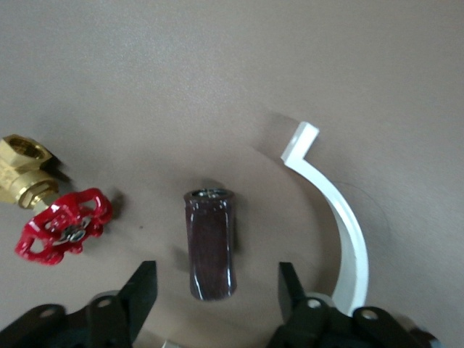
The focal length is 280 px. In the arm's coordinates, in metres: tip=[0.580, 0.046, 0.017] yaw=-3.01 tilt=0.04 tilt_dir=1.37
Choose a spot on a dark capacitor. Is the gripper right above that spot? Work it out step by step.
Dark capacitor: pixel (210, 243)
Going straight down, the gripper lands at: (216, 283)
Gap right in the picture ≈ -0.003 m
Gap up in the picture ≈ 0.027 m
Picture right, in the arm's axes = (cos(yaw), sin(yaw)) = (cos(-3.01), sin(-3.01)) = (-0.991, -0.131)
Picture up, in the arm's axes = (-sin(yaw), cos(yaw)) = (0.131, -0.991)
Move = gap right × picture right + gap up × picture up = -0.003 × (-0.991, -0.131) + 0.027 × (0.131, -0.991) = (0.007, -0.026) m
Target = tip + move = (0.580, 0.046) + (0.007, -0.026) = (0.587, 0.020) m
Length of the move = √(0.007² + (-0.026)²) = 0.027 m
Lined up (within 0.02 m)? 0.027 ≥ 0.02, so no
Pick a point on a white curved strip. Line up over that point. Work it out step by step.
White curved strip: pixel (341, 217)
Going straight down, the gripper lands at: (216, 283)
Gap right in the picture ≈ 0.072 m
Gap up in the picture ≈ 0.038 m
Picture right, in the arm's axes = (cos(yaw), sin(yaw)) = (cos(-3.01), sin(-3.01)) = (-0.991, -0.131)
Picture up, in the arm's axes = (-sin(yaw), cos(yaw)) = (0.131, -0.991)
Move = gap right × picture right + gap up × picture up = 0.072 × (-0.991, -0.131) + 0.038 × (0.131, -0.991) = (-0.066, -0.047) m
Target = tip + move = (0.580, 0.046) + (-0.066, -0.047) = (0.514, -0.001) m
Length of the move = √((-0.066)² + (-0.047)²) = 0.081 m
Lined up before moving (within 0.02 m)? 0.081 ≥ 0.02, so no
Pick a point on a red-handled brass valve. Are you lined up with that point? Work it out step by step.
Red-handled brass valve: pixel (61, 228)
Going straight down, the gripper lands at: (216, 283)
Gap right in the picture ≈ -0.077 m
Gap up in the picture ≈ 0.040 m
Picture right, in the arm's axes = (cos(yaw), sin(yaw)) = (cos(-3.01), sin(-3.01)) = (-0.991, -0.131)
Picture up, in the arm's axes = (-sin(yaw), cos(yaw)) = (0.131, -0.991)
Move = gap right × picture right + gap up × picture up = -0.077 × (-0.991, -0.131) + 0.040 × (0.131, -0.991) = (0.082, -0.030) m
Target = tip + move = (0.580, 0.046) + (0.082, -0.030) = (0.662, 0.016) m
Length of the move = √(0.082² + (-0.030)²) = 0.087 m
Lined up (within 0.02 m)? 0.087 ≥ 0.02, so no
